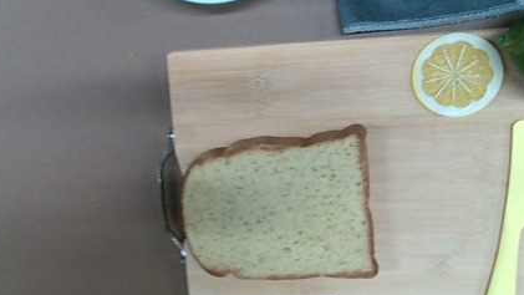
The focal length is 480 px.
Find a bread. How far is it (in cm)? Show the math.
Location: (273, 207)
Edge pixels: (184, 216), (367, 200)
Size in pixels = sqrt((367 - 184)^2 + (216 - 200)^2) = 184 px
Actual size: about 13.8 cm
Depth = focal length * actual size / size in pixels = 480 * 13.8 / 184 = 36.0 cm
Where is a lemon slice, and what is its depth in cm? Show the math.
Location: (458, 72)
Edge pixels: (412, 74), (502, 74)
Size in pixels = 502 - 412 = 90 px
Actual size: about 5.8 cm
Depth = focal length * actual size / size in pixels = 480 * 5.8 / 90 = 30.9 cm
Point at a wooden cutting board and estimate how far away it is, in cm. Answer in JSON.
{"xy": [437, 167], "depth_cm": 35.2}
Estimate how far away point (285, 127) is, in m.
0.366
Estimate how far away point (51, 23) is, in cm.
38.6
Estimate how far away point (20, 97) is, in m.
0.406
